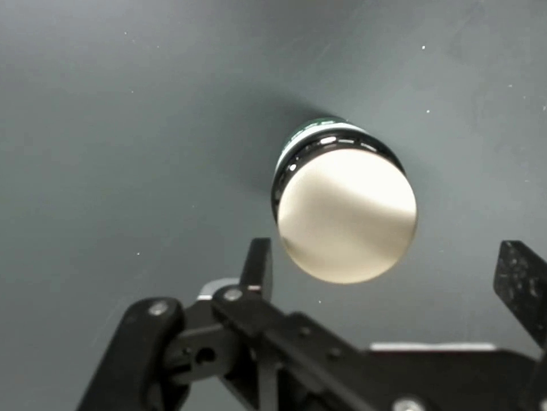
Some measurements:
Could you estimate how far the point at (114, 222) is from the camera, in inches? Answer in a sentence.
The camera is separated from the point at (114, 222) by 11.4 in.
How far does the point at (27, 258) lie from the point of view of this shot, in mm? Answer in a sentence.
The z-distance from the camera to the point at (27, 258) is 300 mm.
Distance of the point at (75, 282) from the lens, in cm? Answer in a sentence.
The camera sees the point at (75, 282) at a depth of 30.3 cm.
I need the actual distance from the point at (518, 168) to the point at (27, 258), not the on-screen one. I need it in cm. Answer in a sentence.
In the real scene, the point at (518, 168) and the point at (27, 258) are separated by 33.7 cm, point to point.
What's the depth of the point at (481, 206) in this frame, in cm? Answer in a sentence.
The camera is separated from the point at (481, 206) by 27.4 cm.
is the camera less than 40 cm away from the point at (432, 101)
yes
